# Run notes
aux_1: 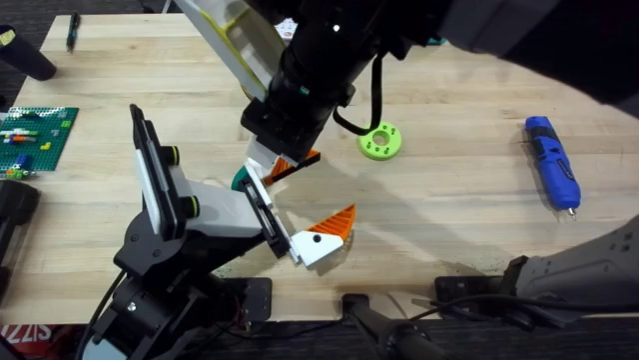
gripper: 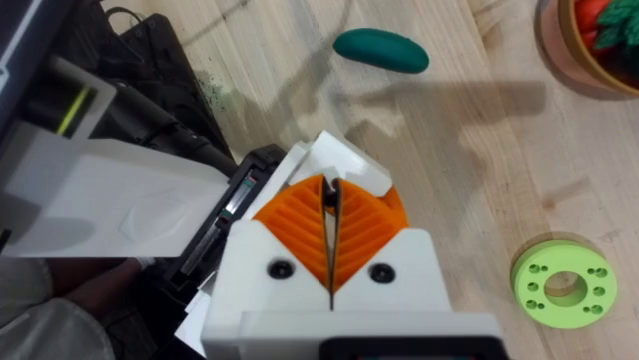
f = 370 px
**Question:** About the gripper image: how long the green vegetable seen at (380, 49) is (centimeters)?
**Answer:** 8.9 cm

